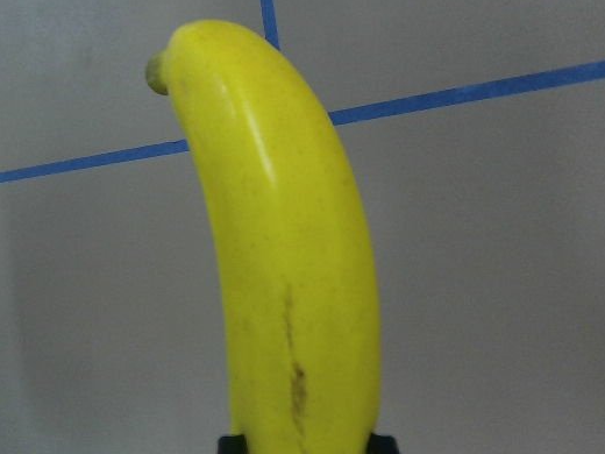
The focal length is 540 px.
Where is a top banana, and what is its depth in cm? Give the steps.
Location: (286, 215)
Edges: (216, 252), (364, 216)
Apparent size = √((364 - 216)² + (252 - 216)²) = 152 px
Physical size ≈ 3.5 cm
Depth = focal length × physical size / apparent size = 540 × 3.5 / 152 = 12.4 cm
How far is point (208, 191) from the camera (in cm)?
12.8
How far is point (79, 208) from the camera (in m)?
0.476
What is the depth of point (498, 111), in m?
0.327
